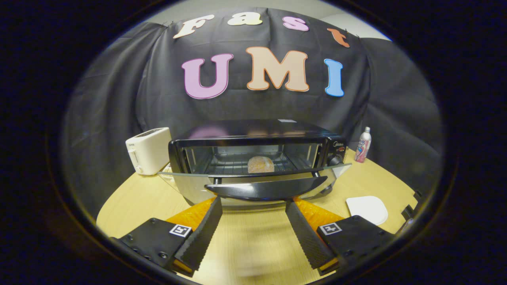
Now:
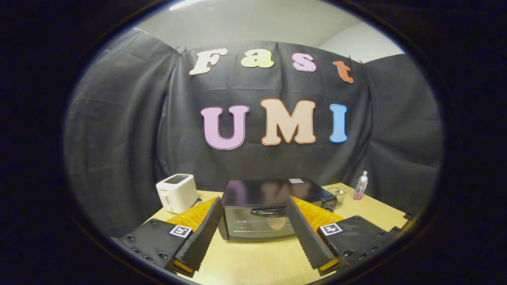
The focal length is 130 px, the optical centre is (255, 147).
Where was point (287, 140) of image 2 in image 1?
[277, 86]
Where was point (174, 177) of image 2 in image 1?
[148, 132]
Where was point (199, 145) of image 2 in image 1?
[180, 99]
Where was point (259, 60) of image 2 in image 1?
[247, 19]
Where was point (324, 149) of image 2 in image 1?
[319, 100]
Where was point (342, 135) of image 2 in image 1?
[339, 90]
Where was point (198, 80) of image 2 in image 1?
[181, 40]
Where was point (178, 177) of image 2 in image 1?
[152, 131]
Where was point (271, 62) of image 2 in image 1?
[260, 21]
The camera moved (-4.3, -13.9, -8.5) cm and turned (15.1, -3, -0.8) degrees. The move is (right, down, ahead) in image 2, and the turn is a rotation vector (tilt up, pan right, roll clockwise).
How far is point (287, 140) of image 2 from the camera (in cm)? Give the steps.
Same point in image 1: (277, 86)
Lens distortion: too large to triangulate
Estimated depth ≈ 76.5 cm
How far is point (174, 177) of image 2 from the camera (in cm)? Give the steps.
Same point in image 1: (148, 132)
Lens distortion: too large to triangulate
Estimated depth ≈ 55.5 cm
